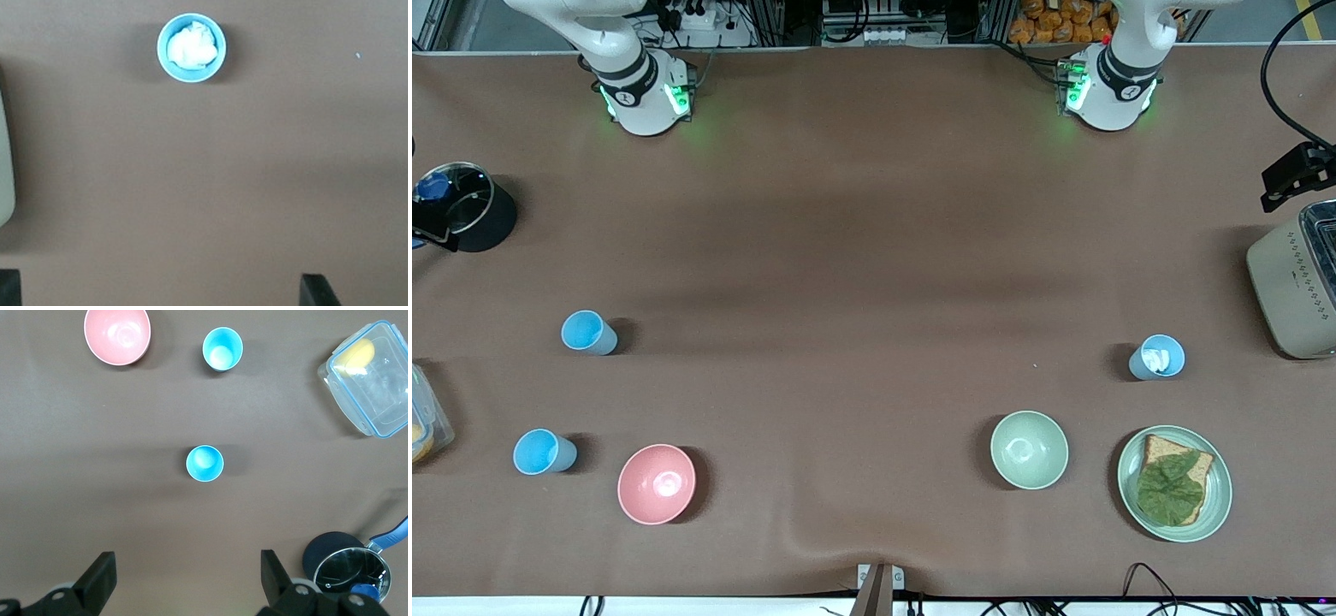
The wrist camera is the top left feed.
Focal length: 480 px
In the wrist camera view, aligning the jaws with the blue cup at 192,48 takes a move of 1 centimetre right and 11 centimetres up.
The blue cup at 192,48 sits 58 centimetres from the camera.
